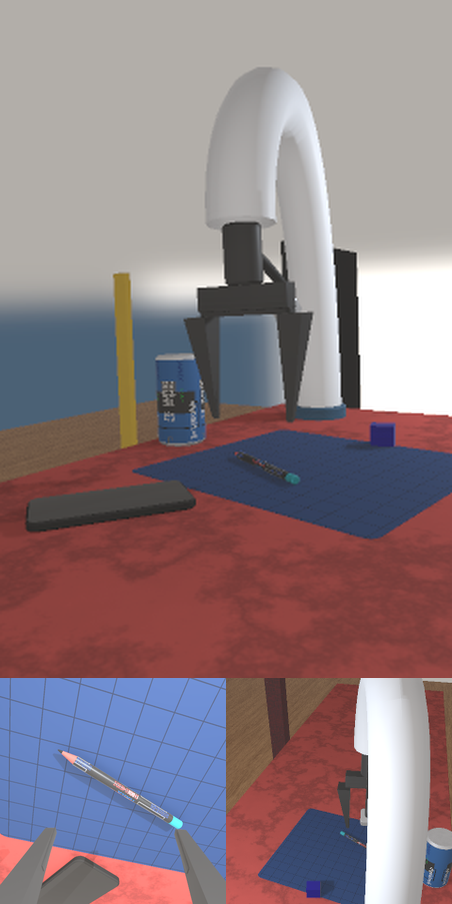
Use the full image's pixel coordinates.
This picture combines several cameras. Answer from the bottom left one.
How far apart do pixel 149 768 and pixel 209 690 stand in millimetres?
71

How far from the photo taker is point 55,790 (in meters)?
0.196

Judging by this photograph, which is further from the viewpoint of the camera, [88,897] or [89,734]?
[88,897]

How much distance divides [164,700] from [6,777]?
0.492 feet

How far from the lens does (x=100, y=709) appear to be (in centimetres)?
15.7

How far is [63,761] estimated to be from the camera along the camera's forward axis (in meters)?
0.180

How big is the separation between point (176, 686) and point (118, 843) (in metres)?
0.163

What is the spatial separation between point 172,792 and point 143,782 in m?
0.029

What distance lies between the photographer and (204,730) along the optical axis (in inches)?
6.46

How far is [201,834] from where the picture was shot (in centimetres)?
22.3

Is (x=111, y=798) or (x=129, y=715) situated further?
(x=111, y=798)

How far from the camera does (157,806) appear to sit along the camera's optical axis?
7.81 inches

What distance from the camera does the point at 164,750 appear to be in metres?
0.174

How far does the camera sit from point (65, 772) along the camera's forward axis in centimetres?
18.5

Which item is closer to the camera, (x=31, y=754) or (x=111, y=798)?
(x=31, y=754)

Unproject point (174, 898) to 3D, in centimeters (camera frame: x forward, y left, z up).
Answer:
(29.0, -8.5, -14.9)

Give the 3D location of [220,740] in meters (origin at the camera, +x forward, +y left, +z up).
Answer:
(0.168, -0.087, 0.040)
